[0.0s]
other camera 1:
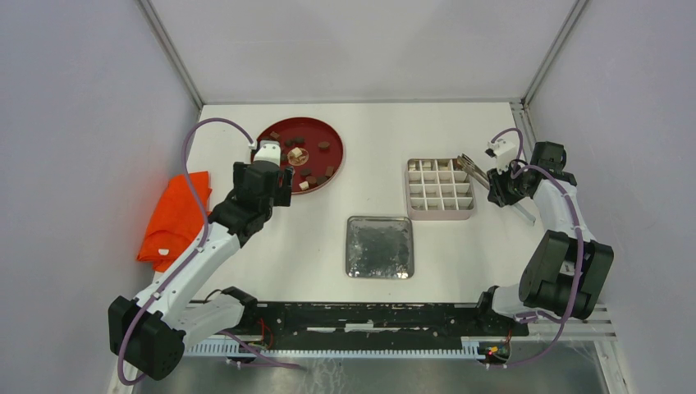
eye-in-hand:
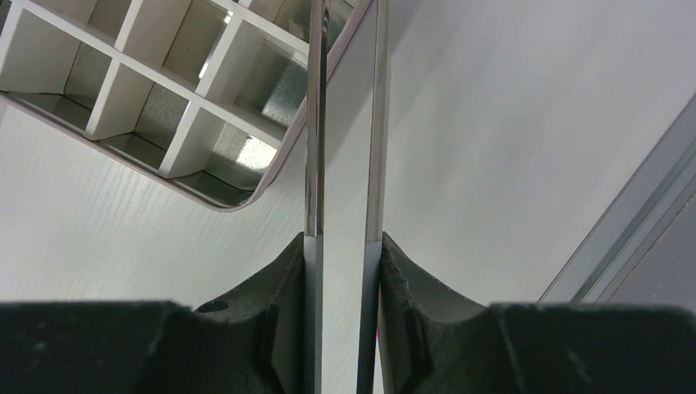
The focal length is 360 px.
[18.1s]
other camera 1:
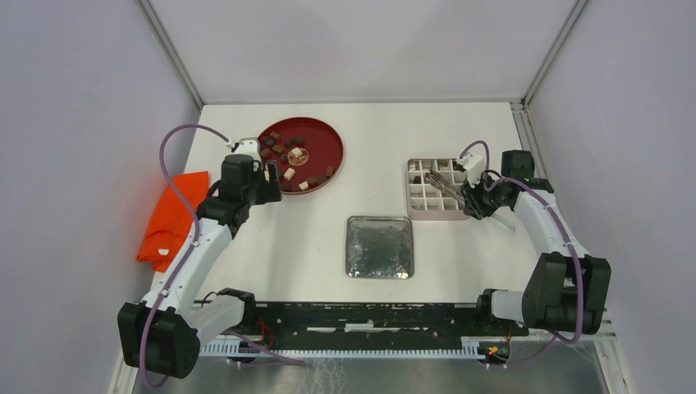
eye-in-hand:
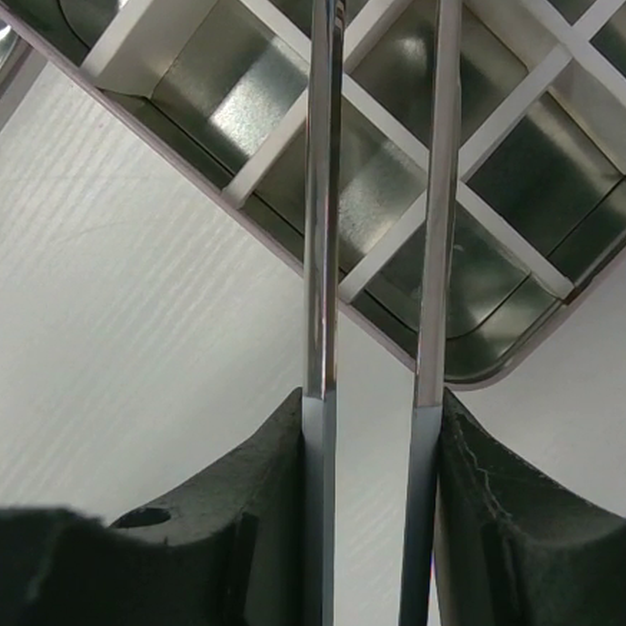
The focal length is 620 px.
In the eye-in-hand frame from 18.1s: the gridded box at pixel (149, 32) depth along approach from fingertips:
3.3in
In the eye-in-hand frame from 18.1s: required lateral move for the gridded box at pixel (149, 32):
left
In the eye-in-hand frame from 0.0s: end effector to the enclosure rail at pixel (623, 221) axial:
2.6in
